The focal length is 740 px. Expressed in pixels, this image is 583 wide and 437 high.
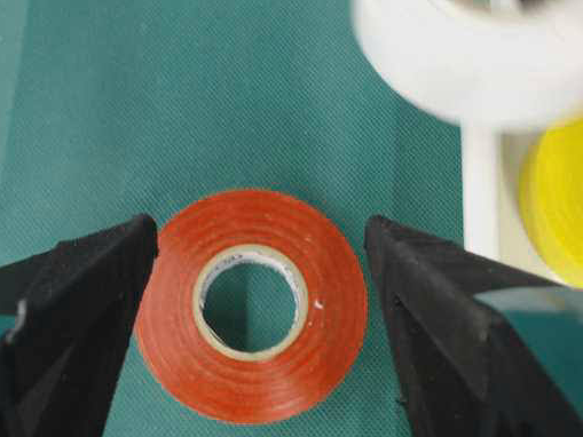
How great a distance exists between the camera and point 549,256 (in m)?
0.254

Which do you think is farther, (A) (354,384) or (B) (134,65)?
(B) (134,65)

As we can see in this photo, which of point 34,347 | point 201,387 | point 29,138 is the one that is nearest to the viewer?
point 34,347

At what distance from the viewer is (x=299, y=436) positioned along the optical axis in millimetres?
242

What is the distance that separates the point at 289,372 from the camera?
23.0 centimetres

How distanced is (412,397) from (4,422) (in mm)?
66

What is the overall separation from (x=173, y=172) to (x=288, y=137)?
0.141 ft

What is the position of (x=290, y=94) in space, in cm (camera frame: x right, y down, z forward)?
(0.0, -4.6, 27.3)

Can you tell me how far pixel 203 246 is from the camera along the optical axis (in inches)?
9.43

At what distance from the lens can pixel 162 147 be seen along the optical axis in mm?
265

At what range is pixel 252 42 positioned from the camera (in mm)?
278

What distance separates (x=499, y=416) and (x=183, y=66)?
213mm

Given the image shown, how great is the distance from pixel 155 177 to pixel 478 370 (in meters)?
0.187

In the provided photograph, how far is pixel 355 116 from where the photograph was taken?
27.2 cm

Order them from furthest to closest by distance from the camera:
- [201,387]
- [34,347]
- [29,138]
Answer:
1. [29,138]
2. [201,387]
3. [34,347]

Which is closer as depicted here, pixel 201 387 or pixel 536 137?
pixel 201 387

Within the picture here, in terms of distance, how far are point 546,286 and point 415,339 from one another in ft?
0.100

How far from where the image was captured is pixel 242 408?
22.7 cm

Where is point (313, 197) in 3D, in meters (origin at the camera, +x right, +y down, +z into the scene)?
(0.008, -0.008, 0.264)

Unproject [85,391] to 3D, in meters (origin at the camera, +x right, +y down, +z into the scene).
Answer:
(-0.034, 0.028, 0.121)

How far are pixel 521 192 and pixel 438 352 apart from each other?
14.9 centimetres

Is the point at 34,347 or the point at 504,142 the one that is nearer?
the point at 34,347

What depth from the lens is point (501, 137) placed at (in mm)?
272
